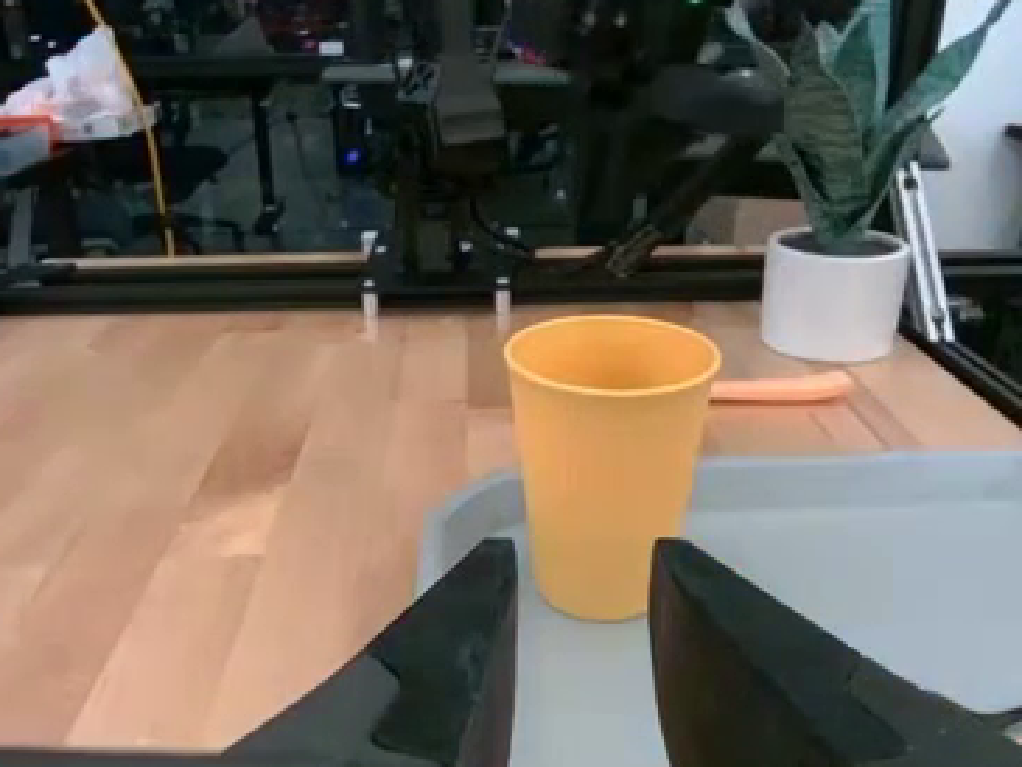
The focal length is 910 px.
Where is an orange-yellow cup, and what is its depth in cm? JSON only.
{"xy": [631, 365], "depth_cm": 39.0}
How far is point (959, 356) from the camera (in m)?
0.669
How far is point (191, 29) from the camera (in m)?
3.064
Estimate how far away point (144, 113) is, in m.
2.332
